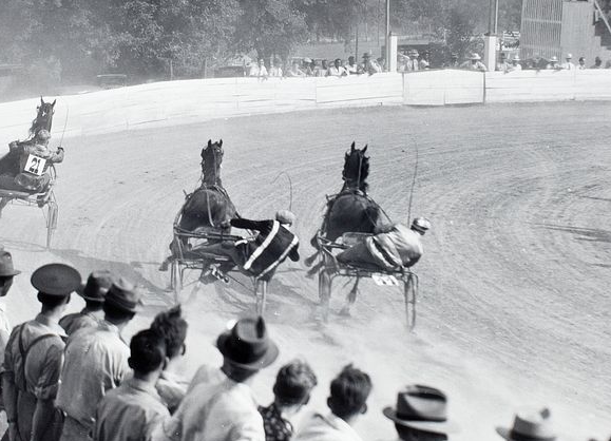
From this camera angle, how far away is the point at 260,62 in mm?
19272

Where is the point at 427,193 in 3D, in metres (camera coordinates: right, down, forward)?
(1.88, -0.42, 14.57)

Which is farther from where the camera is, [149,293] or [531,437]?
[149,293]

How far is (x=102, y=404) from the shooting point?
13.4 ft

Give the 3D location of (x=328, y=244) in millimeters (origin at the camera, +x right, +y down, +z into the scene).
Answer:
(229, 236, 9432)

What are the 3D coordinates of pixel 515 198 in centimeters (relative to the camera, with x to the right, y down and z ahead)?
(317, -34, 1442)

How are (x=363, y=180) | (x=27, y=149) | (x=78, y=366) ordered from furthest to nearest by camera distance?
(x=27, y=149), (x=363, y=180), (x=78, y=366)

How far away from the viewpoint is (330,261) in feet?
30.6

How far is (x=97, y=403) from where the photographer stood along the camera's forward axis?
4364 millimetres

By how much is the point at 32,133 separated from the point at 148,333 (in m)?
9.90

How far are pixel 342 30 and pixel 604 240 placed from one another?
6593 mm

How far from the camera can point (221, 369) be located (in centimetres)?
384

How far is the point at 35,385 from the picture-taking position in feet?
15.8

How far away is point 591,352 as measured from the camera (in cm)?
861

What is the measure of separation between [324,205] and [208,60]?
15.6 feet

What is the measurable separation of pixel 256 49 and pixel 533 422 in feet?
41.6

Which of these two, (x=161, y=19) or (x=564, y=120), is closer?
(x=161, y=19)

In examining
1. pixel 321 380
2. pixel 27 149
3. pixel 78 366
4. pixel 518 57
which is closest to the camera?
pixel 78 366

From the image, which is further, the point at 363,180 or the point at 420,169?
the point at 420,169

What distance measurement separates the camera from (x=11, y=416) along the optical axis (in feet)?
16.8

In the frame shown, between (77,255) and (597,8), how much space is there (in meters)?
12.5

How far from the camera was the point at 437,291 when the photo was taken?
10362 millimetres

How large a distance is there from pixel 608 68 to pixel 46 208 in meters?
15.4
